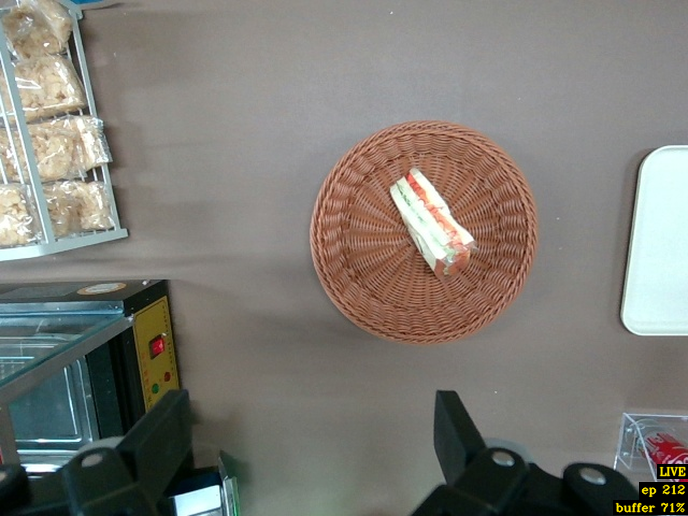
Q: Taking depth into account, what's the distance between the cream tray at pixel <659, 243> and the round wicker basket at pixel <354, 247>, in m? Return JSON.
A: {"answer_m": 0.428}
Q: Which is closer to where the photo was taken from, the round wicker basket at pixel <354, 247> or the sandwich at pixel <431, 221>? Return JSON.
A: {"answer": "sandwich"}
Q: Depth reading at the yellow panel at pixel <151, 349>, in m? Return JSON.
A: {"answer_m": 0.567}
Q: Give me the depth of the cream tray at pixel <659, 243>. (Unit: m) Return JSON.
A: {"answer_m": 0.580}
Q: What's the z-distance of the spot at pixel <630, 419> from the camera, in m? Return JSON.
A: {"answer_m": 0.632}
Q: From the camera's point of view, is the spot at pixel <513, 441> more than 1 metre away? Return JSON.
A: {"answer": false}
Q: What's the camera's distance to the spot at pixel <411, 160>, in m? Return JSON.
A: {"answer_m": 0.567}
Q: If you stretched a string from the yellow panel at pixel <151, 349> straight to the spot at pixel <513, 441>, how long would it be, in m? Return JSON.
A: {"answer_m": 0.559}
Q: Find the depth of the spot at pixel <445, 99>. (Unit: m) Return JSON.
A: {"answer_m": 0.561}
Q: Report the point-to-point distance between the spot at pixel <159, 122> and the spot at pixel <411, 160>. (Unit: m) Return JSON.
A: {"answer_m": 0.358}
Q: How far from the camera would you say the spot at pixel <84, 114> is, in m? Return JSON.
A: {"answer_m": 0.578}
